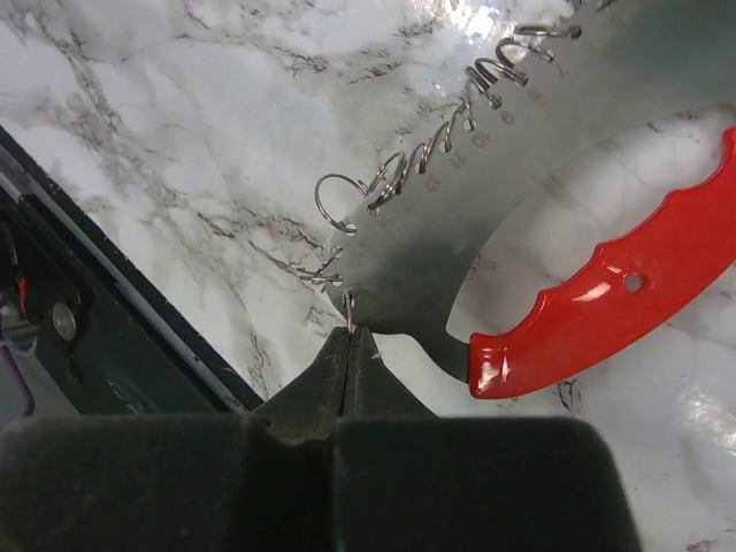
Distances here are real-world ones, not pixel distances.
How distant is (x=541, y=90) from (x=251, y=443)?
0.131 meters

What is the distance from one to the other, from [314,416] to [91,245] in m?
0.315

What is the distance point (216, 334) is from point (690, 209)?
237mm

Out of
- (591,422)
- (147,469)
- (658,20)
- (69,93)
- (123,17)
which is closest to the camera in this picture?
(147,469)

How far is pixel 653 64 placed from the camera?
126 millimetres

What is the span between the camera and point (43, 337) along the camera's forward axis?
375 millimetres

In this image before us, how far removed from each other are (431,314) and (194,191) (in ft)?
0.557

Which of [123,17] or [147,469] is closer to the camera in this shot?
[147,469]

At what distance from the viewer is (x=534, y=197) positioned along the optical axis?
0.542 feet

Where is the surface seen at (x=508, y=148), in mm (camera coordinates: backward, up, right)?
(-135, 39, 41)

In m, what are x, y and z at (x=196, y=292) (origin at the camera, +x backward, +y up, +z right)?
(-0.270, -0.009, -0.105)

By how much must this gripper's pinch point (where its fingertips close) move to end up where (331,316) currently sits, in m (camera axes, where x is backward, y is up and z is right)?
(-0.074, 0.001, -0.013)

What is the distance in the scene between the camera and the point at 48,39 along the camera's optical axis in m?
0.293

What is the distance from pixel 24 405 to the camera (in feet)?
1.359

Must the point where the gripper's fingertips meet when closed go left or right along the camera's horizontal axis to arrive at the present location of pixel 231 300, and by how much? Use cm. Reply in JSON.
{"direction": "left", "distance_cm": 7.3}

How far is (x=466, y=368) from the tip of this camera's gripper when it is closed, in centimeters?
3.9

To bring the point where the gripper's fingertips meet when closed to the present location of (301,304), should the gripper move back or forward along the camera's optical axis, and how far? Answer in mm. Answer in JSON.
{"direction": "forward", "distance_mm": 82}

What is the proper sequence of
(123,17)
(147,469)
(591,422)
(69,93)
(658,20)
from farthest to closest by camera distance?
(69,93) → (123,17) → (591,422) → (658,20) → (147,469)

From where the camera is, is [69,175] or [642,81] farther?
[69,175]

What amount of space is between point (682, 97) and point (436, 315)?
9.7 cm

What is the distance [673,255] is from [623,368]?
5.3 cm

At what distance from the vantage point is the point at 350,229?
143mm

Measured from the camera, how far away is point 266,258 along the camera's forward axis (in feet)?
0.776

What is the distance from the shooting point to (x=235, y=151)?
9.15 inches

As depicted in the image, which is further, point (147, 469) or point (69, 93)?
point (69, 93)

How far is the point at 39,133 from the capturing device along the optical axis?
32.2 centimetres

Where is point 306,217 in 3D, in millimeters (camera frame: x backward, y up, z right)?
(-218, 29, -31)
